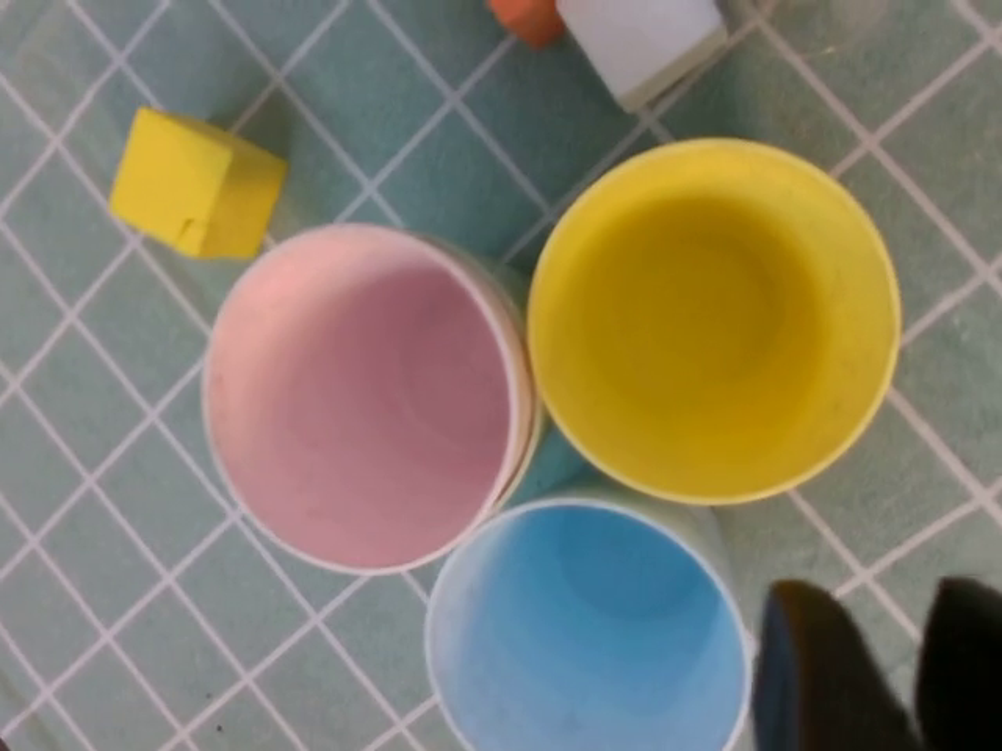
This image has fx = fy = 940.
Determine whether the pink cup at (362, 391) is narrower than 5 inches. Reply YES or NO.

YES.

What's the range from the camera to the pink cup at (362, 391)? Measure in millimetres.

272 millimetres.

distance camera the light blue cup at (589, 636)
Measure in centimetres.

28.4 centimetres.

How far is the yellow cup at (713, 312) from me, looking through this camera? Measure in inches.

11.0 inches.

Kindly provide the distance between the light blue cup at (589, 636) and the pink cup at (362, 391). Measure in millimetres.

100 millimetres.

